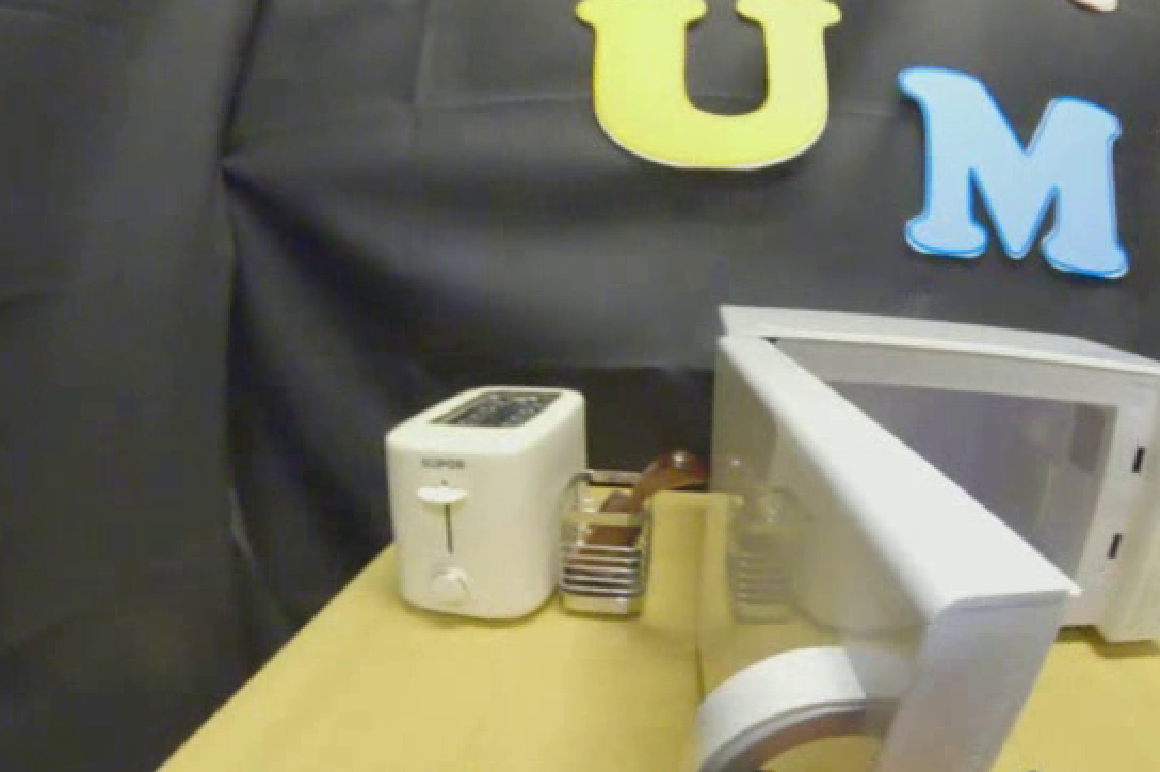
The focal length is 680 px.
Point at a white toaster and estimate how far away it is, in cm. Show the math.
Location: (482, 453)
Edges: (391, 502), (559, 502)
Span in pixels = 559 − 391 = 168 px
Physical span ≈ 14.2 cm
Distance = focal length × physical span ÷ span in pixels = 680 × 14.2 ÷ 168 = 57.5 cm
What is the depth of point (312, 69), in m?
0.73
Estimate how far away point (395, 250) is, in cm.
81.8
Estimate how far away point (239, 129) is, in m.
0.75
